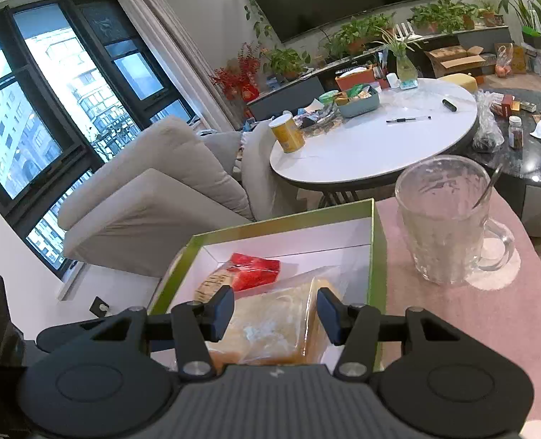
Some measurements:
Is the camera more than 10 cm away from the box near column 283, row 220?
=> yes
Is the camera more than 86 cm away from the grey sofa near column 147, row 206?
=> no
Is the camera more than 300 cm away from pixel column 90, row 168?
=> no
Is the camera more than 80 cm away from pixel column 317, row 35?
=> yes
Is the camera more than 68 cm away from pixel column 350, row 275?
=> no
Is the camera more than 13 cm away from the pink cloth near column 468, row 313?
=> yes
